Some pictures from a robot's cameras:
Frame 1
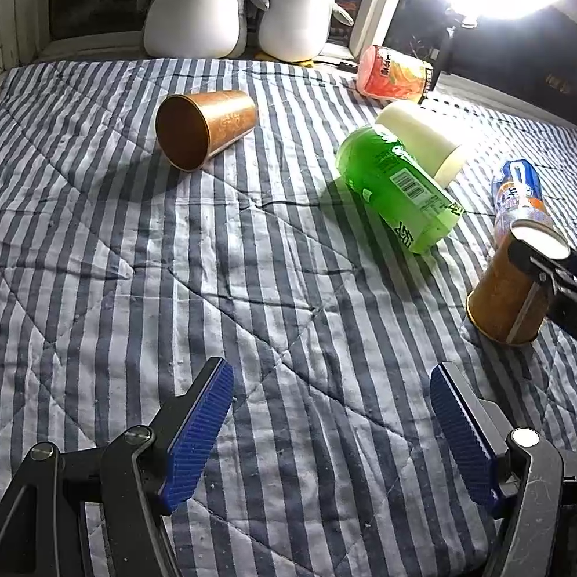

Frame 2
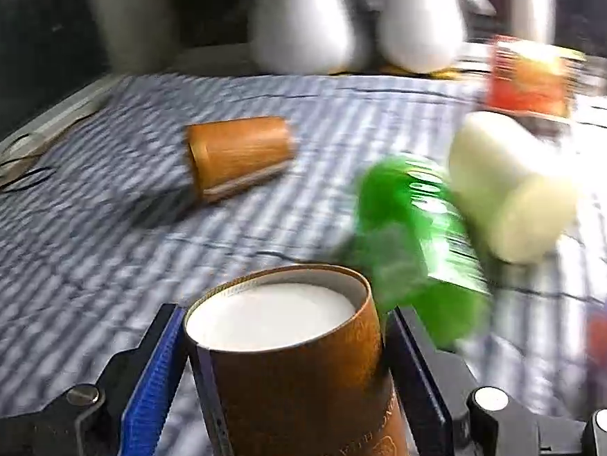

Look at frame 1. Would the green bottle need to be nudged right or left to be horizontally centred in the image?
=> Left
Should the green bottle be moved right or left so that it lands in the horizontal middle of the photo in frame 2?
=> Left
